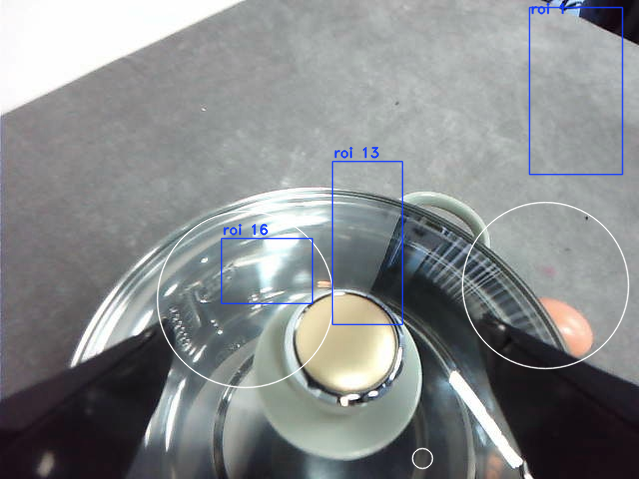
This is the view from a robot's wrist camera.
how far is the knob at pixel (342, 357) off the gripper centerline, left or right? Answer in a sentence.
The TCP must translate sideways to align with the knob at pixel (342, 357), by 0.6 cm to the right.
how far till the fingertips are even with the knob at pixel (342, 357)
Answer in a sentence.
Along the tool axis, the knob at pixel (342, 357) sits beyond the tool tip by 2.7 cm.
